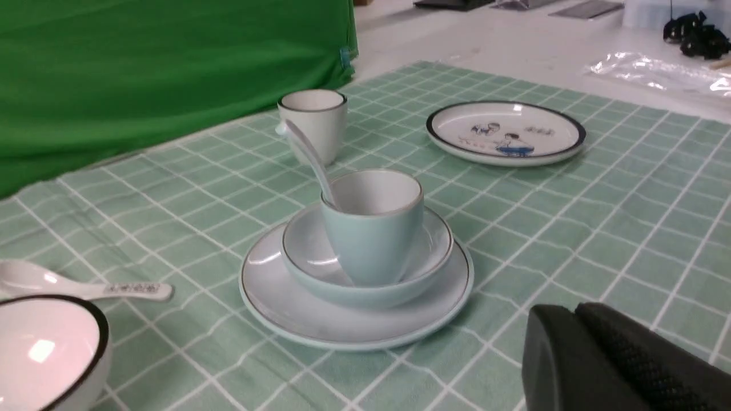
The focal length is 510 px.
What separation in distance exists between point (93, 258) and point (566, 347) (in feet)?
1.461

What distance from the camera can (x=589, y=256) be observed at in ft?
1.473

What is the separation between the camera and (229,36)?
27.67 inches

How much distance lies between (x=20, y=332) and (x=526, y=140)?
1.830ft

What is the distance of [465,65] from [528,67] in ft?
0.375

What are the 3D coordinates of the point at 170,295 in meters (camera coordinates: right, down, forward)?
(-0.153, 0.065, 0.404)

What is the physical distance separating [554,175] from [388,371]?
34.3 centimetres

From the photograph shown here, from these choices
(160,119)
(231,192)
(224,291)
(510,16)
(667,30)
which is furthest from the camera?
(510,16)

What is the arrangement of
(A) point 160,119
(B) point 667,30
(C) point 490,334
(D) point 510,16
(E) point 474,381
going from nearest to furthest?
(E) point 474,381
(C) point 490,334
(A) point 160,119
(B) point 667,30
(D) point 510,16

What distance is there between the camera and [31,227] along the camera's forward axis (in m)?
0.494

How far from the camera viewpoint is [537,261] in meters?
0.443

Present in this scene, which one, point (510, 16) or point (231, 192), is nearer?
point (231, 192)

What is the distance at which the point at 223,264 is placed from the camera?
442 millimetres

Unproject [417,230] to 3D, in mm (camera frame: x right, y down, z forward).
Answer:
(37, 13, 372)

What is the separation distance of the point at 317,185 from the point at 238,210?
0.093 m

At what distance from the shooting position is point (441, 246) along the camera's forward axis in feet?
1.274

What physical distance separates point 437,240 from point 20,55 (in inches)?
18.37

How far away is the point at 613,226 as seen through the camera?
0.490m

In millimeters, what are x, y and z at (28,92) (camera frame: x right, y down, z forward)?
(-355, -126, 544)

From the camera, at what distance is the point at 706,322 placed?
0.376 meters

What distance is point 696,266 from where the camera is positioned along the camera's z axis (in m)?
0.434

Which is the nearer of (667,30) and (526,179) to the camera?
(526,179)

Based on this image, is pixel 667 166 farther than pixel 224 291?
Yes
